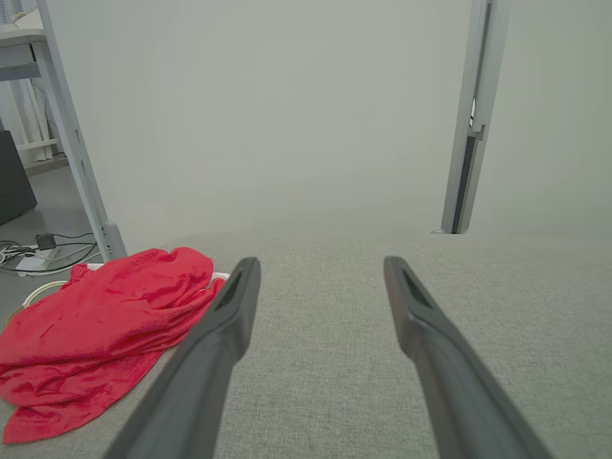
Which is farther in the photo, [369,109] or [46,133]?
[46,133]

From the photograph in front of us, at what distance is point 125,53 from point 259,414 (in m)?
0.883

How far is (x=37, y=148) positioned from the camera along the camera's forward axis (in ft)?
10.330

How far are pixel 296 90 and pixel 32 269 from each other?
1267mm

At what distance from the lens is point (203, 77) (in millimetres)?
778

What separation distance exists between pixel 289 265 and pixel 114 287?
0.636 feet

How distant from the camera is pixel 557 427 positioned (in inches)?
7.34

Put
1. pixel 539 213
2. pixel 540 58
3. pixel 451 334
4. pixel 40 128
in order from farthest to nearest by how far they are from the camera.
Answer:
pixel 40 128 > pixel 539 213 > pixel 540 58 > pixel 451 334

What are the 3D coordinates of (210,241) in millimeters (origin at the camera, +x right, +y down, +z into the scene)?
(-155, 21, 528)

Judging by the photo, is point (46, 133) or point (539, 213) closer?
point (539, 213)

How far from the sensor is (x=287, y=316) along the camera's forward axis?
0.313m

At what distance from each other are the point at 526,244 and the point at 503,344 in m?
0.250

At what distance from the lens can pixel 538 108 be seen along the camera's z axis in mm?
660

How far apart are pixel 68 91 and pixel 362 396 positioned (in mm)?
1021

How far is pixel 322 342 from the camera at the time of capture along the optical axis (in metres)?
0.277

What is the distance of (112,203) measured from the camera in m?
0.966

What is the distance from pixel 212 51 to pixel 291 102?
212mm

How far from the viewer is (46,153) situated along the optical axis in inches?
128.20

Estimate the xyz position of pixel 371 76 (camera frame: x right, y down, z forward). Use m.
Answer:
(0.151, -0.346, 0.713)

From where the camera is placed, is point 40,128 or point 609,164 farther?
point 40,128

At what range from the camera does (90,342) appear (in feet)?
0.853

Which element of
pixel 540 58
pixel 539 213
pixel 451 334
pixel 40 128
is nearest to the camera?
pixel 451 334

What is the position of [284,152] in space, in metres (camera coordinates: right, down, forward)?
(-0.053, -0.197, 0.816)
